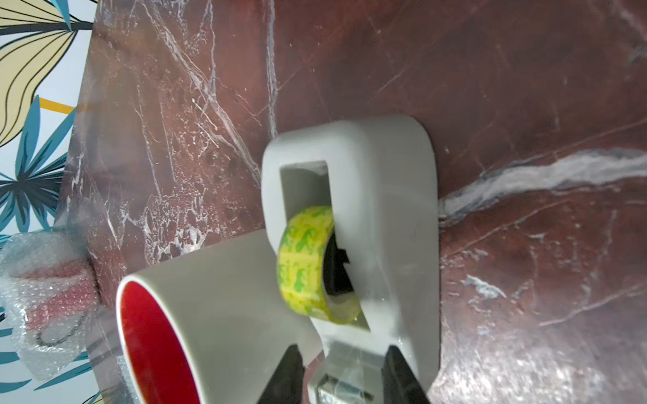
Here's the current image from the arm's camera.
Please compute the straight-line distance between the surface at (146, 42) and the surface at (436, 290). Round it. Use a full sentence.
The Euclidean distance from the surface at (146, 42) to the surface at (436, 290) measures 29 cm.
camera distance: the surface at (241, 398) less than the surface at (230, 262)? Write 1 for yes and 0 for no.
1
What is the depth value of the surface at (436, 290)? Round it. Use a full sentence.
The depth of the surface at (436, 290) is 12 cm.
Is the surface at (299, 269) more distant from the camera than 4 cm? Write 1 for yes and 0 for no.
1
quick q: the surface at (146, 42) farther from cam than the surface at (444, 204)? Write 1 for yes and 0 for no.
1
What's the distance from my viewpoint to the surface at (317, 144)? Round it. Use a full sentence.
The range from the camera to the surface at (317, 144) is 9 cm.
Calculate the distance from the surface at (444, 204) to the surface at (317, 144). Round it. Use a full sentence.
The distance separating the surface at (444, 204) and the surface at (317, 144) is roughly 6 cm.
